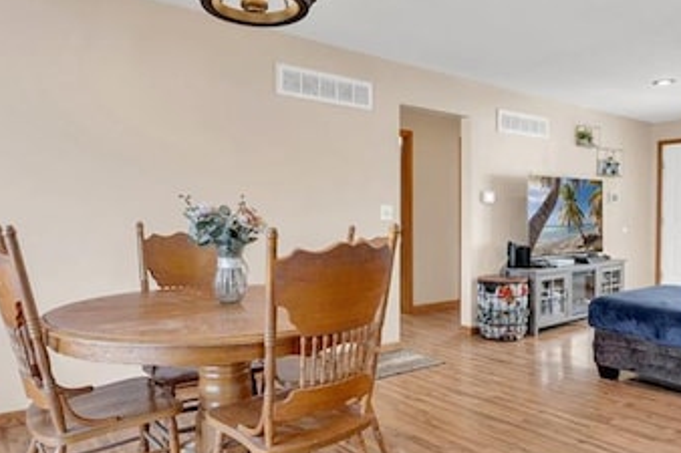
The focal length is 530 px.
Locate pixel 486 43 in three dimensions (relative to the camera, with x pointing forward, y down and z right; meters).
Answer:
(3.91, -1.37, 1.10)

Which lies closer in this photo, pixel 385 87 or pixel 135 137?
pixel 135 137

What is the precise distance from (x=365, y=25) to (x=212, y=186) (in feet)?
4.85

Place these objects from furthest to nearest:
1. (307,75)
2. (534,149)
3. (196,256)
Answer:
(534,149), (307,75), (196,256)

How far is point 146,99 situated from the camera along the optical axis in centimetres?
323

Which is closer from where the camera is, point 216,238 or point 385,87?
point 216,238

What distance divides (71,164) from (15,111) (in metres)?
0.36

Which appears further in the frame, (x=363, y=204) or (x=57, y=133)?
(x=363, y=204)

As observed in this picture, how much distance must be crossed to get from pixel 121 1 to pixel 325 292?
2519 mm

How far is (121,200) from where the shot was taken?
10.4ft

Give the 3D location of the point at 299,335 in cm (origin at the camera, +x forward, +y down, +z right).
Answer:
(154, 31, -11)

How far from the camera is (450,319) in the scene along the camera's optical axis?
19.0 feet

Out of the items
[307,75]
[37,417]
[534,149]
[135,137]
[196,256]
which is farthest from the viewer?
[534,149]

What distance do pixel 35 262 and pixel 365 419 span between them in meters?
2.12

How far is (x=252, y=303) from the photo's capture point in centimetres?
212

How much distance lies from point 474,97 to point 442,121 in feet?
4.41

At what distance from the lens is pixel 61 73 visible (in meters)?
3.00

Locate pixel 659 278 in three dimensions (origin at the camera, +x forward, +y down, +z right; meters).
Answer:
(6.89, 0.71, 4.35)

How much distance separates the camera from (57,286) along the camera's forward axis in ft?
9.85

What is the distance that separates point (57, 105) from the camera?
118 inches

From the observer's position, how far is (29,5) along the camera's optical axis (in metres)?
2.92

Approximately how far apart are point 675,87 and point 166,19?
4745mm

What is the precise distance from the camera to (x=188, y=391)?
110 inches
